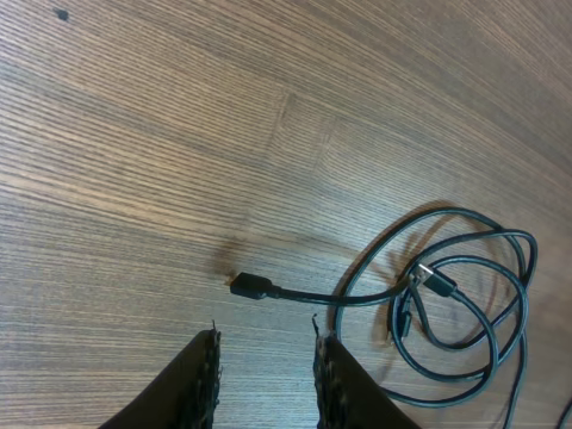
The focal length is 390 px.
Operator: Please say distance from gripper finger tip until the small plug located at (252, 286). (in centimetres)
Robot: Looks like 14.1 cm.
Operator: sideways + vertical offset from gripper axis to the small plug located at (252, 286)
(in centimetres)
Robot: Move 1.2 cm left and 7.0 cm down.
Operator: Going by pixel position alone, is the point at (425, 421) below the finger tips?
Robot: Yes.
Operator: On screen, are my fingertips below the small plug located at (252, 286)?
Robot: Yes.
